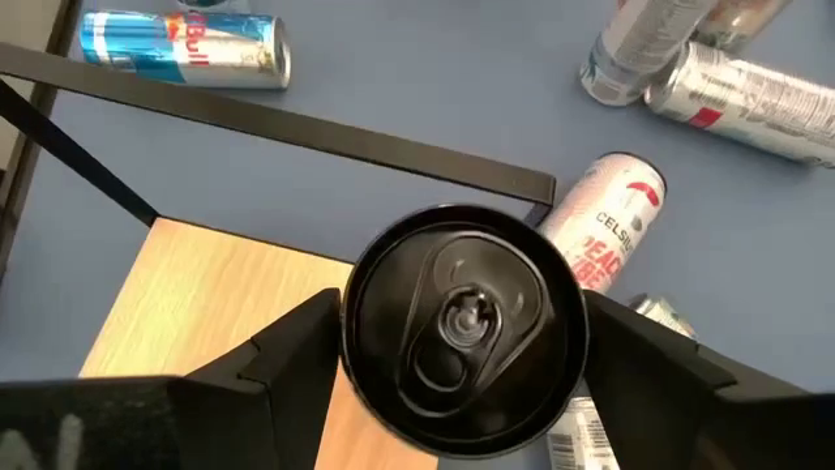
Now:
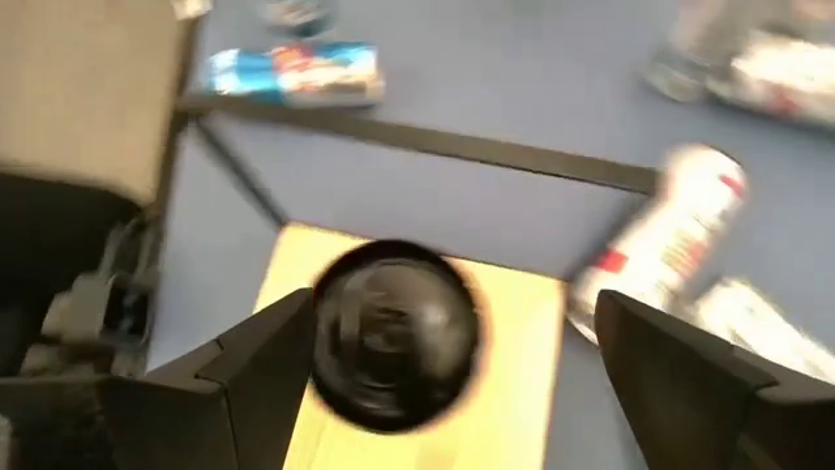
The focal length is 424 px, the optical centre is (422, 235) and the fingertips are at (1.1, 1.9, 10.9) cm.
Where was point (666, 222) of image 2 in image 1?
[578, 229]
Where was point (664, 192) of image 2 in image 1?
[578, 198]
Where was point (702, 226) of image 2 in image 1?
[614, 234]
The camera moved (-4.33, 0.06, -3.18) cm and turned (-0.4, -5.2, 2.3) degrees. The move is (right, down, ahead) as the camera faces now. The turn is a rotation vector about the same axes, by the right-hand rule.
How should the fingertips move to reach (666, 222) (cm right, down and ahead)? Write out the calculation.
In image 1: (578, 229)
Lens distortion: small
With the camera's turn undone = (578, 229) rotated by (0.4, 5.2, -2.3) degrees = (623, 218)
Shift in x = 623 - 666 = -43 px
Pixels from centre = 623 - 422 = 201 px
Depth = (focal length * move right - pixels from centre * move ahead) / shift = (424 * (-4.33) - 201 * (-3.18)) / (-43) = (-1835.92 - (-639.18)) / (-43) = -1196.74 / (-43) = 27.8 cm
Right of the camera ≈ 16.1 cm
Down from the camera ≈ -0.8 cm
Offset = (right, down, depth) - fingertips = (16.1, -0.8, 27.8) - (1.1, 1.9, 10.9) = (15.0, -2.7, 16.9) cm
Is that point where the fingertips would close? no
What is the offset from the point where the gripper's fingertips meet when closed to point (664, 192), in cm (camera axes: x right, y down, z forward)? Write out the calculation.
In image 1: (578, 198)
Lens distortion: small
With the camera's turn undone = (578, 198) rotated by (0.4, 5.2, -2.3) degrees = (622, 186)
Shift in x = 622 - 664 = -42 px
Pixels from centre = 622 - 422 = 200 px
Depth = (focal length * move right - pixels from centre * move ahead) / shift = (424 * (-4.33) - 200 * (-3.18)) / (-42) = (-1835.92 - (-636)) / (-42) = -1199.92 / (-42) = 28.6 cm
Right of the camera ≈ 16.5 cm
Down from the camera ≈ -2.9 cm
Offset = (right, down, depth) - fingertips = (16.5, -2.9, 28.6) - (1.1, 1.9, 10.9) = (15.4, -4.8, 17.7) cm
Is that point where the fingertips would close? no
